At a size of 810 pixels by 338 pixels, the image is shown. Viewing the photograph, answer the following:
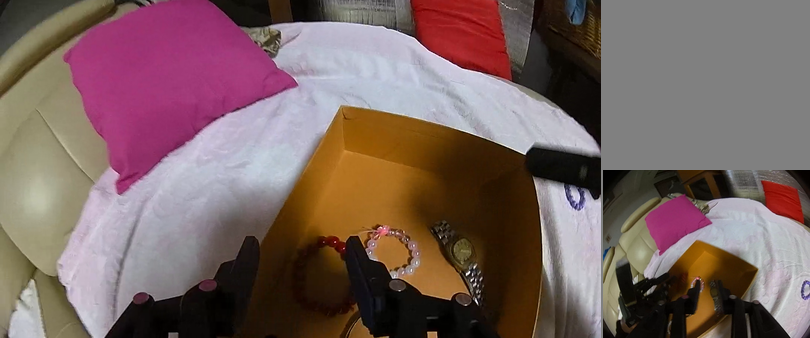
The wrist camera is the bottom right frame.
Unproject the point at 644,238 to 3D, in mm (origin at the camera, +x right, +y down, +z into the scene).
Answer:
(-487, -177, 445)

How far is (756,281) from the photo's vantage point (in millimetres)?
166

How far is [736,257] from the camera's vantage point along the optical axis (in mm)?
152

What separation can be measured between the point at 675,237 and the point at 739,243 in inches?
13.80

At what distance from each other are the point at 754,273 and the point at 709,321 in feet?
0.486

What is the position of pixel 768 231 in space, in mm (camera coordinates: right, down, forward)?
(247, -118, 237)

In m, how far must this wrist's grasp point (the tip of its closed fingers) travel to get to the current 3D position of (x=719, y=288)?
0.033

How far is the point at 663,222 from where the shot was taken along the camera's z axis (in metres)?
0.397

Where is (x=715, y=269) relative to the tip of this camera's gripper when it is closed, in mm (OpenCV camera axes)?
(21, -12, 95)

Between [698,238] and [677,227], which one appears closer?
[698,238]

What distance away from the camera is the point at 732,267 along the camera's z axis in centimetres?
20.3

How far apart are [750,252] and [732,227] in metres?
0.183

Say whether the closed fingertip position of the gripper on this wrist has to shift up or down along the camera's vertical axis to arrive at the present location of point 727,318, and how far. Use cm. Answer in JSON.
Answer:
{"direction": "down", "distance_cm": 9.2}

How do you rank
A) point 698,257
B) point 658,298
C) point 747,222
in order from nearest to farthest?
point 658,298 < point 698,257 < point 747,222

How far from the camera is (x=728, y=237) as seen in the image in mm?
300

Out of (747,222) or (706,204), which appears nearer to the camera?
(747,222)

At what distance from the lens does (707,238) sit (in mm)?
347

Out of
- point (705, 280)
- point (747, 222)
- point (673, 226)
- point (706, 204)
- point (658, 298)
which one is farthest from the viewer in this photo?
point (706, 204)

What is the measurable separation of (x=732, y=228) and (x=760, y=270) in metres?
0.238

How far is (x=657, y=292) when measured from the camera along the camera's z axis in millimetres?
131

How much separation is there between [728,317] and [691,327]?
104 mm

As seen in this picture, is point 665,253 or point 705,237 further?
point 665,253

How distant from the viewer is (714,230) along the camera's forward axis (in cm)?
36.6

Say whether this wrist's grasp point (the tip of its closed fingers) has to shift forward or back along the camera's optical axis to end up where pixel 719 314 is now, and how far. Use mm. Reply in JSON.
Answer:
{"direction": "forward", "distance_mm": 25}

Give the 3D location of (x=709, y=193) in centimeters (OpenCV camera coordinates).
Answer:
(1.5, -74.1, 63.6)

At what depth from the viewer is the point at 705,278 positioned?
0.221 meters

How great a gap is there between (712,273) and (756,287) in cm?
12.7
